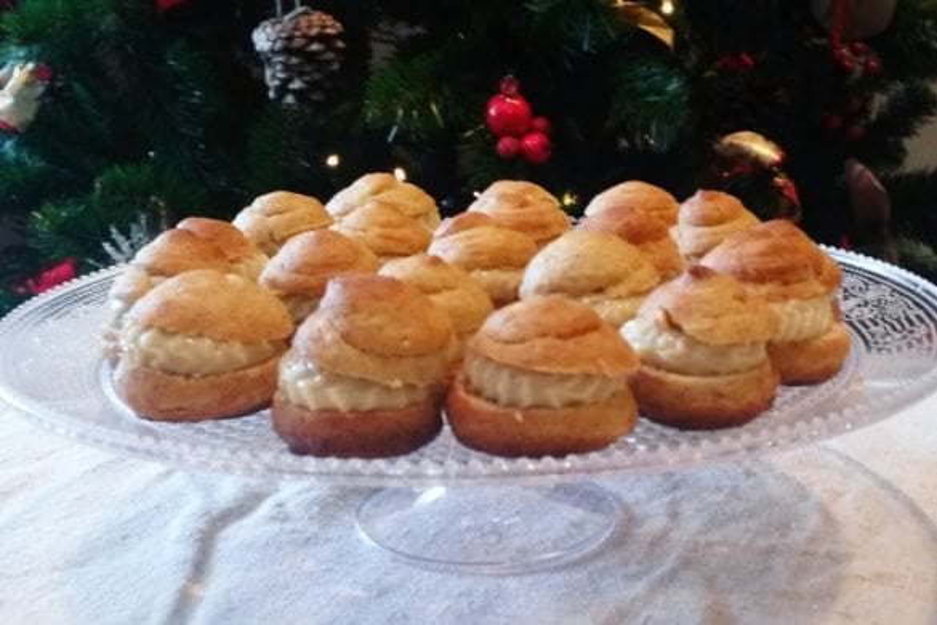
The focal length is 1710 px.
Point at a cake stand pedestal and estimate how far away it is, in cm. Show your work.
Location: (487, 524)
Opposite edges: (356, 528), (615, 524)
Size in pixels = sqrt((615 - 356)^2 + (528 - 524)^2) = 259 px
Physical size ≈ 10.8 cm
Depth = focal length * physical size / size in pixels = 1710 * 10.8 / 259 = 71.3 cm
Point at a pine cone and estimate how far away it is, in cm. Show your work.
Location: (300, 55)
Opposite edges: (292, 103), (306, 7)
Size in pixels = sqrt((306 - 292)^2 + (103 - 7)^2) = 97 px
Physical size ≈ 5.2 cm
Depth = focal length * physical size / size in pixels = 1710 * 5.2 / 97 = 91.7 cm
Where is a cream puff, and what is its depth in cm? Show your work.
Location: (543, 382)
Opposite edges: (446, 403), (636, 362)
Size in pixels = sqrt((636 - 446)^2 + (403 - 362)^2) = 194 px
Physical size ≈ 7.3 cm
Depth = focal length * physical size / size in pixels = 1710 * 7.3 / 194 = 64.3 cm
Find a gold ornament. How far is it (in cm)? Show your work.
Location: (750, 148)
Opposite edges: (718, 141), (784, 156)
Size in pixels = sqrt((784 - 718)^2 + (156 - 141)^2) = 68 px
Physical size ≈ 3.7 cm
Depth = focal length * physical size / size in pixels = 1710 * 3.7 / 68 = 93.0 cm
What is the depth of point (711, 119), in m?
0.99
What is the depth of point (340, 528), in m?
0.72
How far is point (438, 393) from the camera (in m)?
0.67
